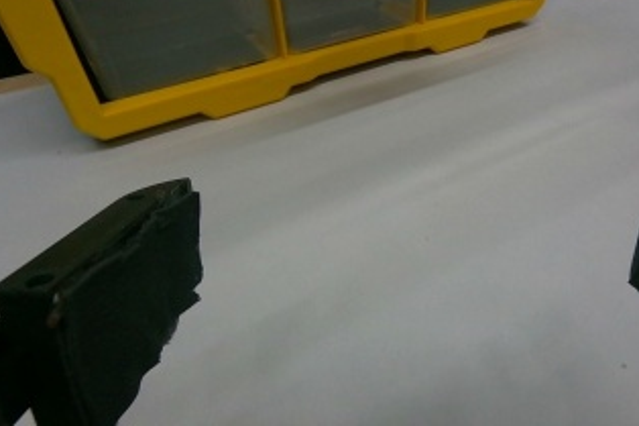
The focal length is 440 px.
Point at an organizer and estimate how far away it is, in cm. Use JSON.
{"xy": [171, 27], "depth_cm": 26.6}
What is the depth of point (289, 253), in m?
0.201
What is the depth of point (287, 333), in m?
0.169
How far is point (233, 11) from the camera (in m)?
0.279
